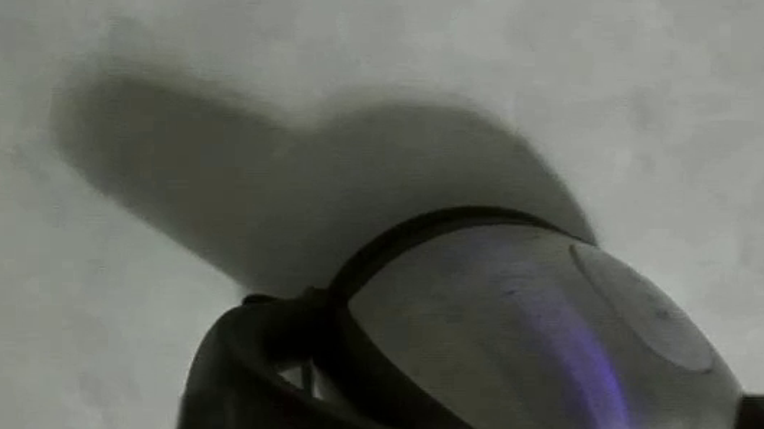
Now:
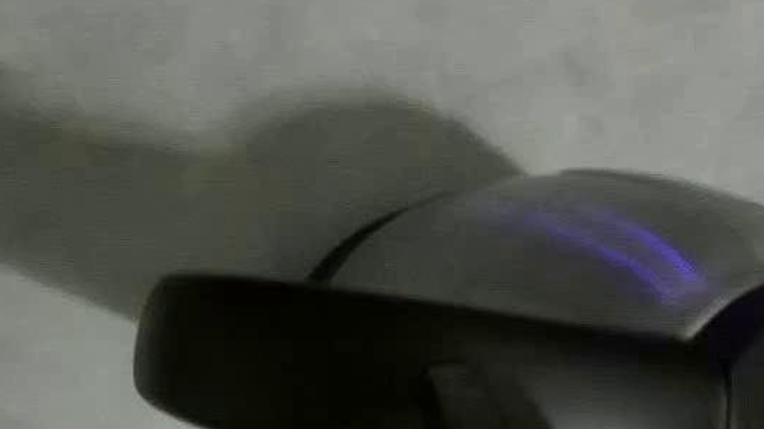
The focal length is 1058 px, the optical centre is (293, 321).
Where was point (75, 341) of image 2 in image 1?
[156, 268]
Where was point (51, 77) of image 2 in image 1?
[173, 39]
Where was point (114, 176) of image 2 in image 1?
[211, 135]
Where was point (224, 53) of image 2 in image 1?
[328, 42]
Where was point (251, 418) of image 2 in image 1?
out of view
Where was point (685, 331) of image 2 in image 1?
out of view
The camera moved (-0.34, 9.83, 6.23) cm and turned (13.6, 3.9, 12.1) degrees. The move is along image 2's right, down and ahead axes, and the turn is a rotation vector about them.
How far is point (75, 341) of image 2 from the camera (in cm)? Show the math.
Same point in image 1: (156, 268)
Lens distortion: small
Corrected for the turn = (156, 268) rotated by (-13.6, -3.9, -12.1) degrees = (97, 560)
Parallax in y = 560 − 341 = 219 px
Pixels from centre = 560 − 321 = 239 px
Depth = (focal length × move down − pixels from centre × move ahead) / parallax = (1058 × 9.83 − 239 × 6.23) / 219 = (10400.14 − 1488.97) / 219 = 8911.17 / 219 = 40.7 cm
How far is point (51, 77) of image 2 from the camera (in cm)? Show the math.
Same point in image 1: (173, 39)
Lens distortion: small
Corrected for the turn = (173, 39) rotated by (-13.6, -3.9, -12.1) degrees = (75, 331)
Parallax in y = 331 − 77 = 254 px
Pixels from centre = 331 − 321 = 10 px
Depth = (focal length × move down − pixels from centre × move ahead) / parallax = (1058 × 9.83 − 10 × 6.23) / 254 = (10400.14 − 62.3) / 254 = 10337.84 / 254 = 40.7 cm
